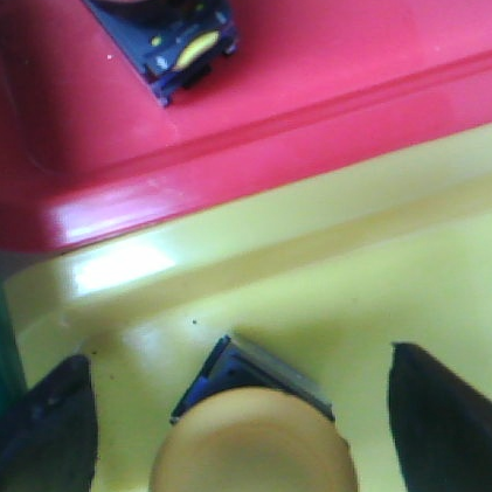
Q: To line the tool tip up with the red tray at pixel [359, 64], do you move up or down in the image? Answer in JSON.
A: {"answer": "up"}
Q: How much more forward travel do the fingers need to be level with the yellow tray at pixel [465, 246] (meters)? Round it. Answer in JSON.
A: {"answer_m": 0.07}
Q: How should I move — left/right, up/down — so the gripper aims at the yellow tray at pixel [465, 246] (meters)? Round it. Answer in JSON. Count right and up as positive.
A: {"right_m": 0.07, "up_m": 0.00}
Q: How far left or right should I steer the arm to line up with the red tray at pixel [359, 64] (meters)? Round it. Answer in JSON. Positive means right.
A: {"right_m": 0.04}
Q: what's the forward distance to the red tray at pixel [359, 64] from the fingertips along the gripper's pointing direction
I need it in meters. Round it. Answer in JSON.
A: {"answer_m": 0.10}
